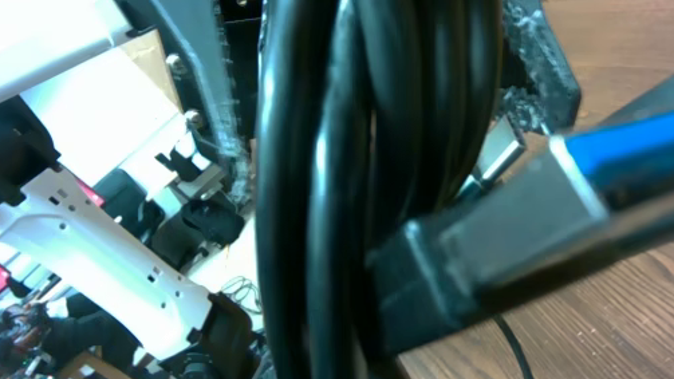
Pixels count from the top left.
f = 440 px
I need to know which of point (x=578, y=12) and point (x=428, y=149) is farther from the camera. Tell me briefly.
Point (x=578, y=12) is further.

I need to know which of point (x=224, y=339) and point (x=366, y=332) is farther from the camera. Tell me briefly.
Point (x=224, y=339) is further.

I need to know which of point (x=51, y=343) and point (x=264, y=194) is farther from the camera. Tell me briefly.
Point (x=51, y=343) is further.

